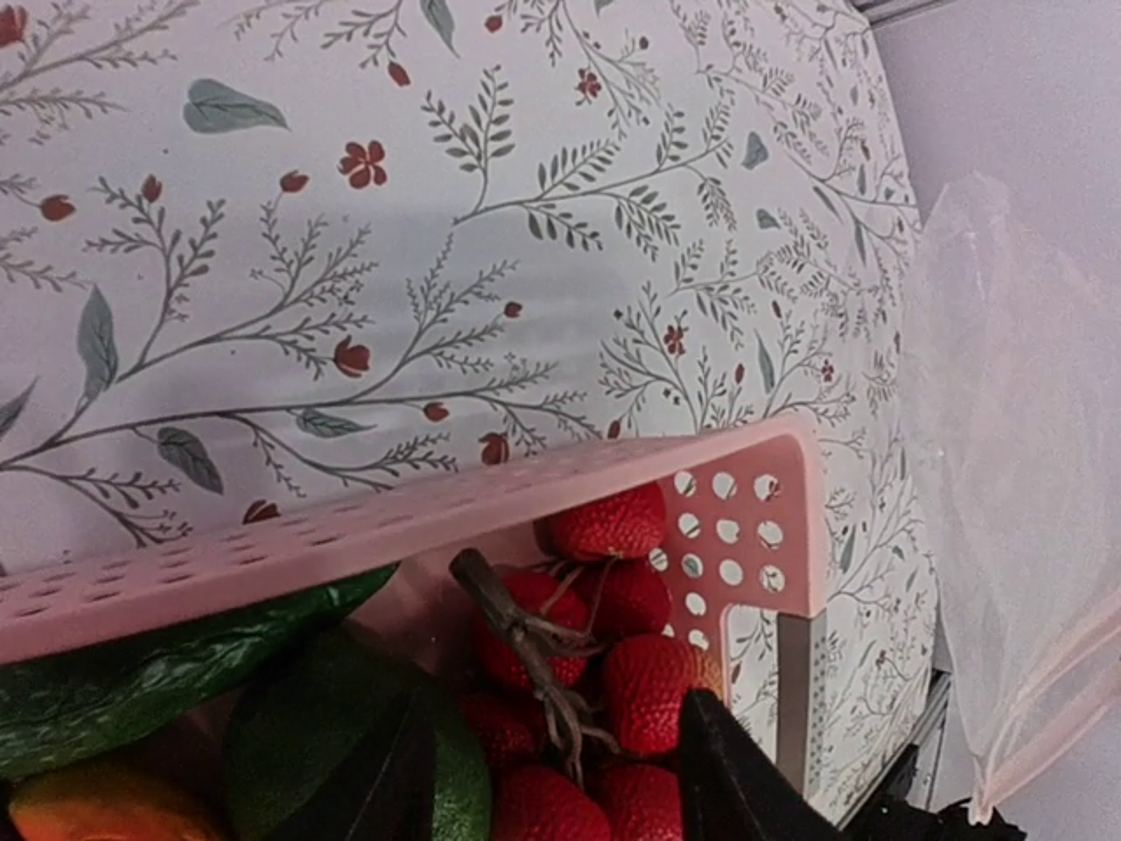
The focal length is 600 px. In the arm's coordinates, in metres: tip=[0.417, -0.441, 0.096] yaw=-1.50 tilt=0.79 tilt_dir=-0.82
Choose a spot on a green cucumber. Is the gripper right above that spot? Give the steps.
Green cucumber: at (72, 705)
Where the gripper would land: (371, 595)
Gap right in the image ≈ -0.084 m
Gap up in the image ≈ -0.007 m
Image right, in the arm's axes = (cos(yaw), sin(yaw)) = (cos(-1.50), sin(-1.50)) = (0.071, -0.997)
Image up, in the arm's axes = (-sin(yaw), cos(yaw)) = (0.997, 0.071)
Move = gap right × image right + gap up × image up = -0.084 × (0.071, -0.997) + (-0.007) × (0.997, 0.071) = (-0.013, 0.083) m
Goal = tip + move = (0.417, -0.441) + (-0.013, 0.083) = (0.404, -0.358) m
Length of the move = √((-0.013)² + 0.083²) = 0.084 m
Lined up (within 0.02 m)? 0.084 ≥ 0.02, so no
